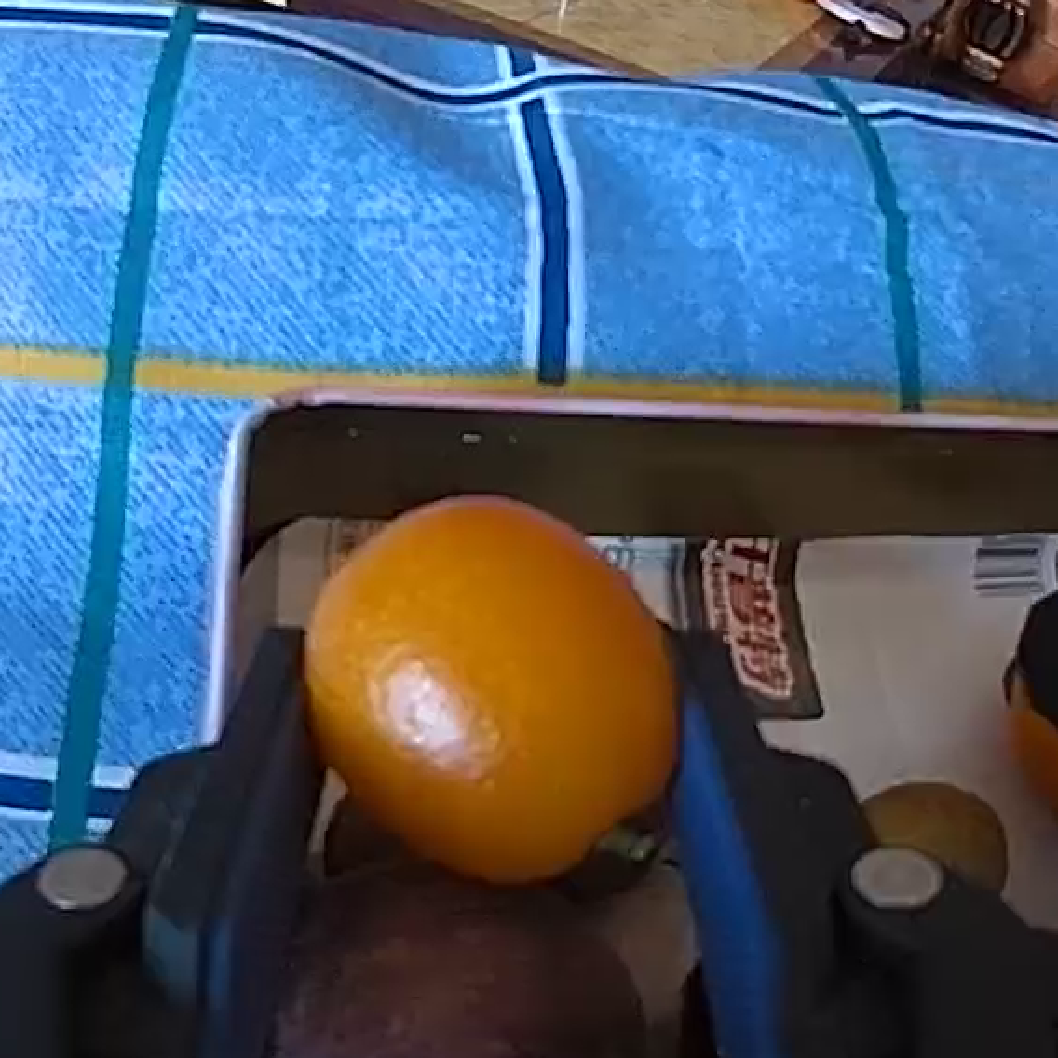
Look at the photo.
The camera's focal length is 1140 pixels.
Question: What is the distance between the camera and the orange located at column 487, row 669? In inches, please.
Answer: Roughly 3.9 inches

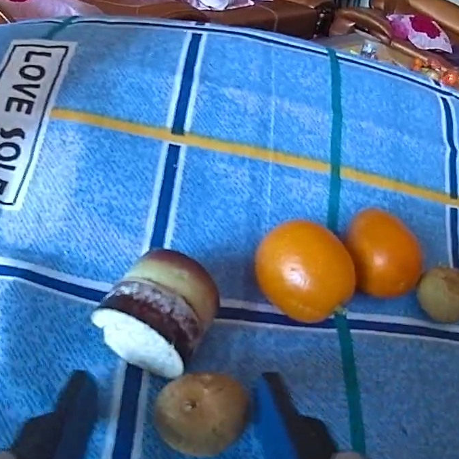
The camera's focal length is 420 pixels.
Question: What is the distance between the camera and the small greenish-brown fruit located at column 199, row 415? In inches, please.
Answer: Roughly 4.2 inches

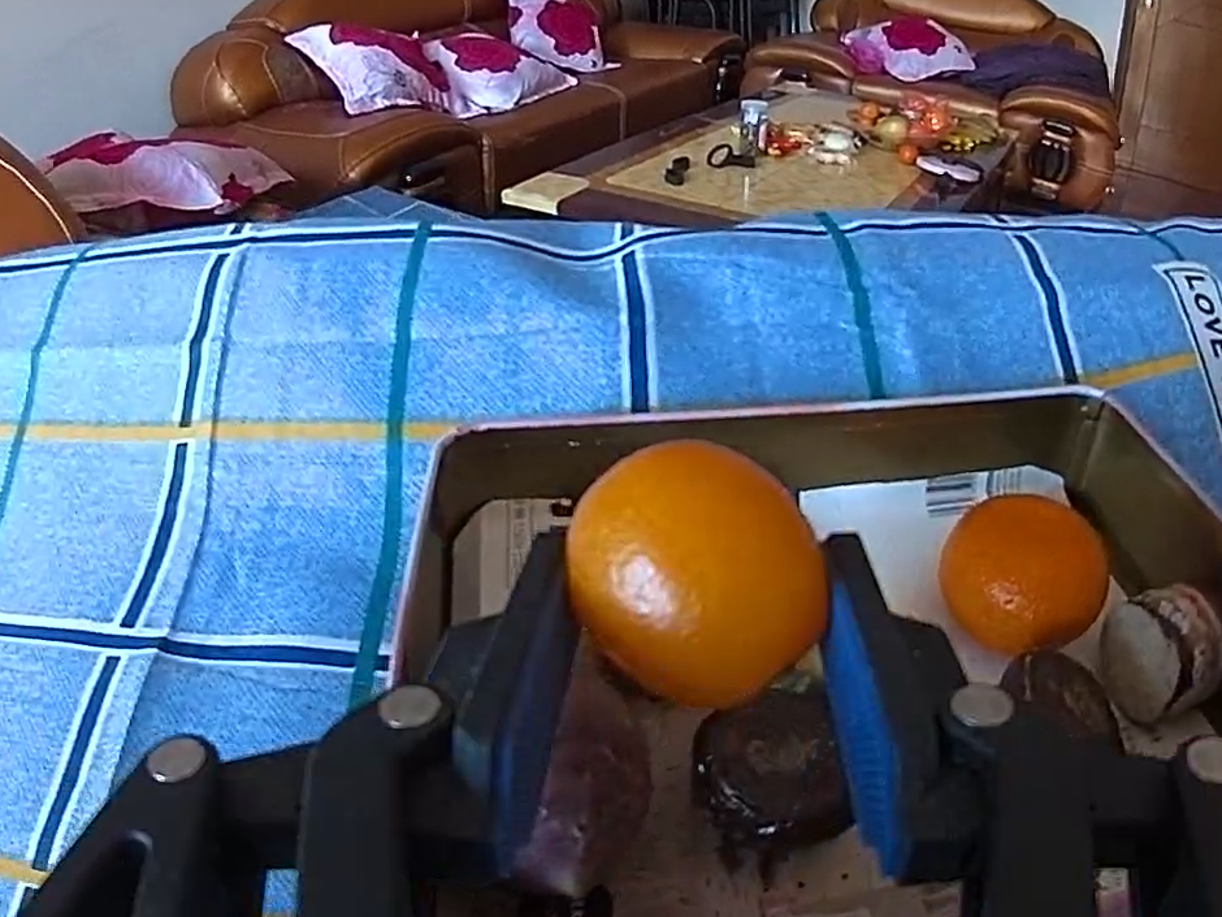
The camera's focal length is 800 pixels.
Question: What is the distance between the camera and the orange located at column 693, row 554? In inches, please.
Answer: Roughly 3.9 inches

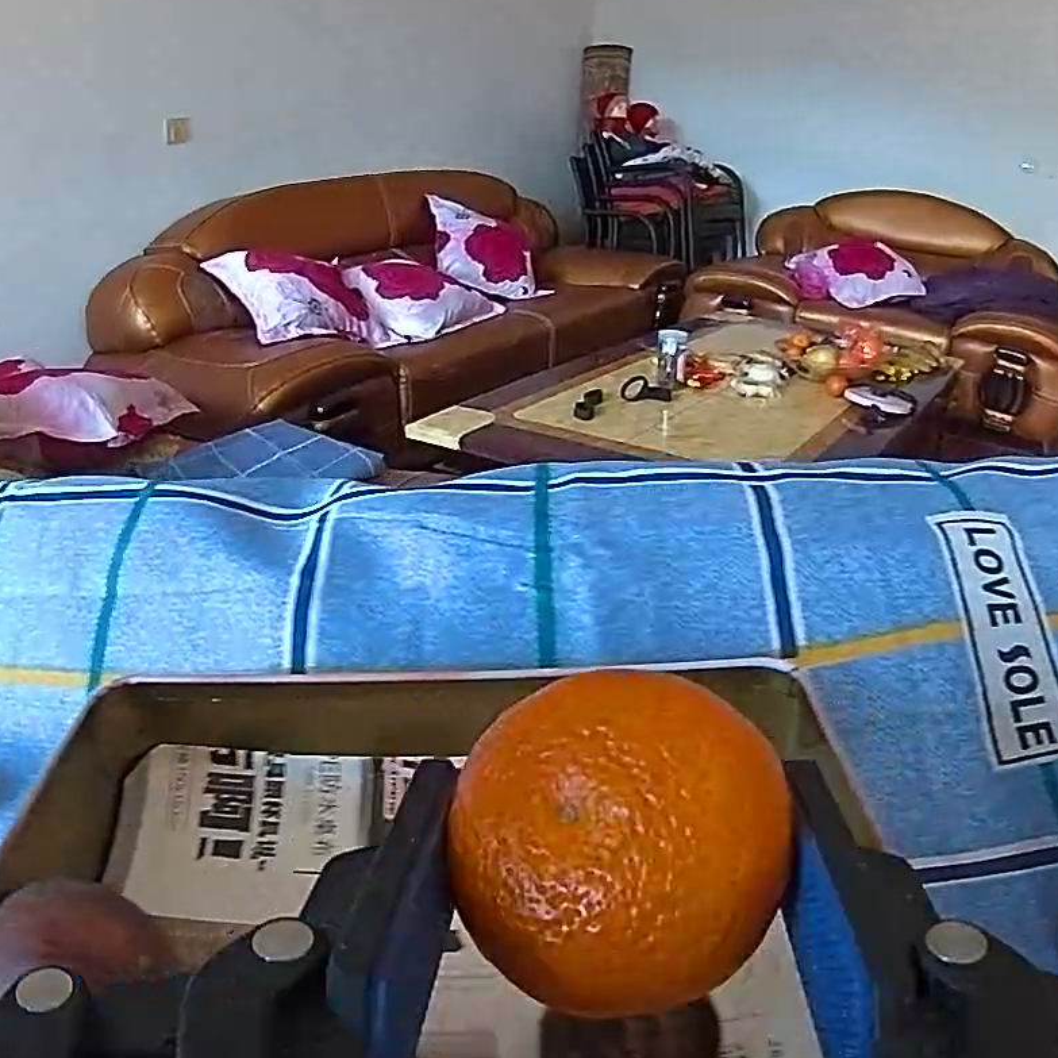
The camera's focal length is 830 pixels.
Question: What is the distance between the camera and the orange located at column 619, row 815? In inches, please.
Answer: Roughly 3.6 inches

